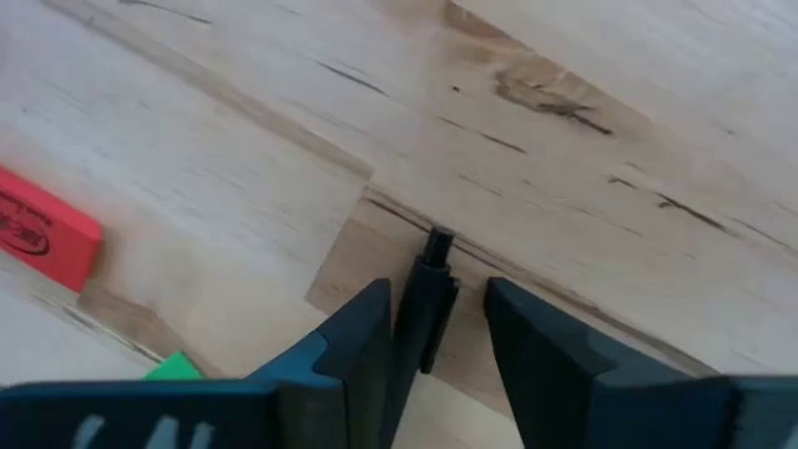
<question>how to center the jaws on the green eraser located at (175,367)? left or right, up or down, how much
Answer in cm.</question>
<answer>left: 8.3 / down: 2.9</answer>
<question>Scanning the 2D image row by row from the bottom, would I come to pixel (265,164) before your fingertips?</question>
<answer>no</answer>
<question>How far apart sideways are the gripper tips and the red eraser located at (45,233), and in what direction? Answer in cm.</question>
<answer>left: 11.6</answer>
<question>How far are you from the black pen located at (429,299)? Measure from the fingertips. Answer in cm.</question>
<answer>0.6</answer>
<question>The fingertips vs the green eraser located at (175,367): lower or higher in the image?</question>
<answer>higher</answer>
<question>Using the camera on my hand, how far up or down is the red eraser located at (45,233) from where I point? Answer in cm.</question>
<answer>up: 1.3</answer>
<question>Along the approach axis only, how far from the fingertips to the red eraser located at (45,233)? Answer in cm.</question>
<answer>1.2</answer>
